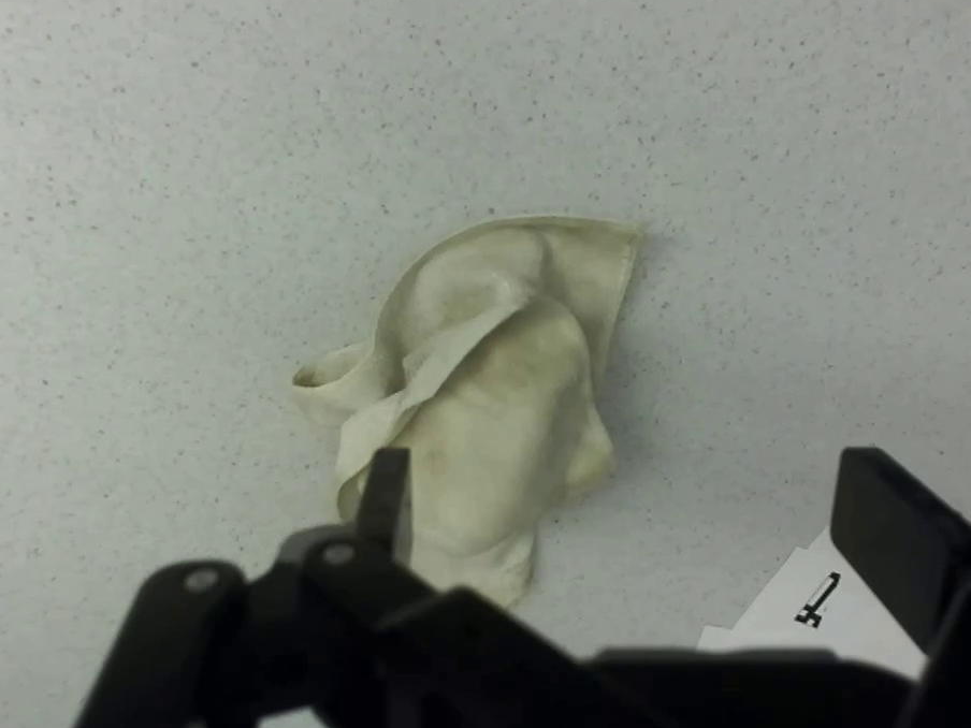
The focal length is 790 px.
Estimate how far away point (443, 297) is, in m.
0.369
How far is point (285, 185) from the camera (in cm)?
35.7
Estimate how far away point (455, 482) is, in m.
0.357
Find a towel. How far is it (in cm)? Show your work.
Position in the image: (466, 383)
Edge pixels: (386, 300), (614, 464)
Span in the image = sqrt((614 - 386)**2 + (464 - 300)**2) = 281 px
Real span ~ 13.7 cm
Distance from the camera = focal length * real span / span in the image = 790 * 13.7 / 281 = 38.5 cm
